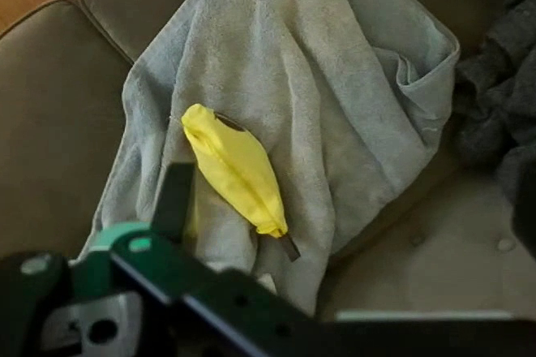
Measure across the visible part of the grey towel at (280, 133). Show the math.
Actual span ~ 38.4 cm
Opposite edges: (150, 44), (384, 204)
Apparent span = sqrt((384 - 150)**2 + (204 - 44)**2) = 283 px
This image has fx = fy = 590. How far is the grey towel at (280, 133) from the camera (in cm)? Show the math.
Depth = focal length * actual span / apparent span = 590 * 38.4 / 283 = 80.1 cm
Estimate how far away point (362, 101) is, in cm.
76.8
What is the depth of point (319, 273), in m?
0.807
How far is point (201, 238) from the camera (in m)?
0.801
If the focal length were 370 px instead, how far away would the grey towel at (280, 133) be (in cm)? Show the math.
Depth = focal length * actual span / apparent span = 370 * 38.4 / 283 = 50.2 cm
